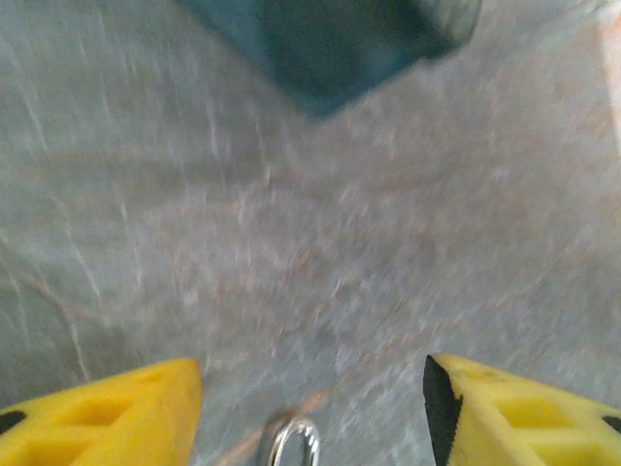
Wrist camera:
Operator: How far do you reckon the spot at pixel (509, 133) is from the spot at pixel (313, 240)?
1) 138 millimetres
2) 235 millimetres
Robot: 2) 235 millimetres
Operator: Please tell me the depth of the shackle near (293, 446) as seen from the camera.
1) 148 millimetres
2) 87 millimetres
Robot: 1) 148 millimetres
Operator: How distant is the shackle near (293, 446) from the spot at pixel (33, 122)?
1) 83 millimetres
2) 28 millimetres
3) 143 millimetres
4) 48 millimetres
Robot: 3) 143 millimetres
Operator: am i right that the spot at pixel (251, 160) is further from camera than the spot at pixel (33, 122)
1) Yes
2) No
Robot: 1) Yes
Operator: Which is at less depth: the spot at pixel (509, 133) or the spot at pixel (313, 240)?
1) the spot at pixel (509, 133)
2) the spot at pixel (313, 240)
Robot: 2) the spot at pixel (313, 240)
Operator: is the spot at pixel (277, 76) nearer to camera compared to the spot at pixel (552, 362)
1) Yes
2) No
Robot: 1) Yes
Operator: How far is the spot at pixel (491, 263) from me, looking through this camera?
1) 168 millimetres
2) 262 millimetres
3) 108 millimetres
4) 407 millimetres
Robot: 2) 262 millimetres
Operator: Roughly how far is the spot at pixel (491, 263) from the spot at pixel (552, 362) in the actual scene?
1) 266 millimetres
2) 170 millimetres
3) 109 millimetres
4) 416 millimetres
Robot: 3) 109 millimetres
